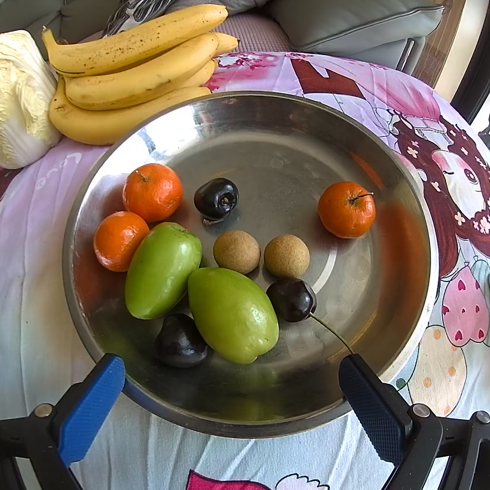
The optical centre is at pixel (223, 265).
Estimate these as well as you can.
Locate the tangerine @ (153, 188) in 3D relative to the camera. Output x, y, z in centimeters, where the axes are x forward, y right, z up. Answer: 14.7, -4.7, 5.5
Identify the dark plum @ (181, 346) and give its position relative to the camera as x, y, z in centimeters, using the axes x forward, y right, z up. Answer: 12.5, -2.4, -3.4
